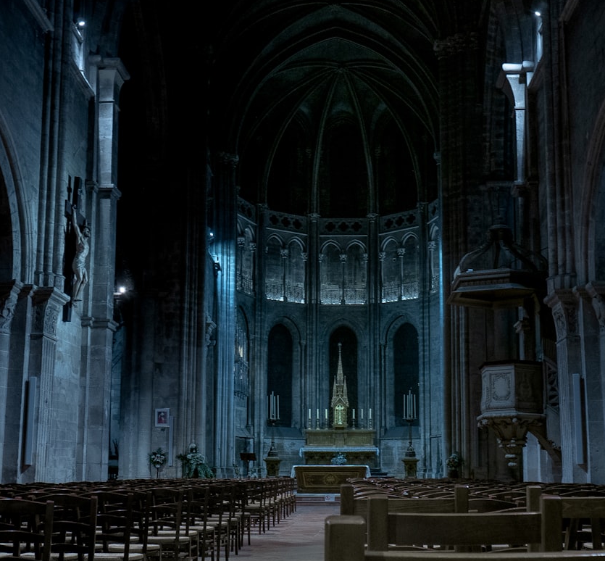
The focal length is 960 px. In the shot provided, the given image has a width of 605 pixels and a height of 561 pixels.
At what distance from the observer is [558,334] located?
16806mm

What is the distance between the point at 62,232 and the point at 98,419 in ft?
14.8

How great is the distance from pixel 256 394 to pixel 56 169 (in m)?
25.5

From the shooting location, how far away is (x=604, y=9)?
1476cm

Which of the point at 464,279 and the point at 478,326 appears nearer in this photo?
the point at 464,279

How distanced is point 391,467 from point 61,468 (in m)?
25.5

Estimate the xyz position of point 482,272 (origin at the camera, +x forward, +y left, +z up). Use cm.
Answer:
(1824, -340, 14)

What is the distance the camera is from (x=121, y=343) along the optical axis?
3639 cm

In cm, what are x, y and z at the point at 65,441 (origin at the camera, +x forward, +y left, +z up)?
(1826, 449, -305)

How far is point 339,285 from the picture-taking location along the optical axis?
4548 cm

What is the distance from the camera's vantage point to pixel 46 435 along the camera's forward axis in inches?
663

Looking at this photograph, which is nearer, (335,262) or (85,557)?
(85,557)

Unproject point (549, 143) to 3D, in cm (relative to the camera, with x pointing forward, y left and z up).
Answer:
(1759, -452, 251)

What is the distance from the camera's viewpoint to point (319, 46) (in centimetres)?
4091

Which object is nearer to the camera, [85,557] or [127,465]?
[85,557]

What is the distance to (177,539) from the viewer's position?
7.93 m

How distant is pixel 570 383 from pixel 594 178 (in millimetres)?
3409

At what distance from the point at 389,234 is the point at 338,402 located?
9.07 metres

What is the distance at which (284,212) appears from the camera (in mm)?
45930

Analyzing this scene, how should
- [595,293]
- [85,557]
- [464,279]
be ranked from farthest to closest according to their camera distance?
[464,279] > [595,293] > [85,557]

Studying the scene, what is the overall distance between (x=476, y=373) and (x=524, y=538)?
2374 centimetres

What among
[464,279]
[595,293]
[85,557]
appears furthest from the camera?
[464,279]

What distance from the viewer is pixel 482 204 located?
89.5 feet
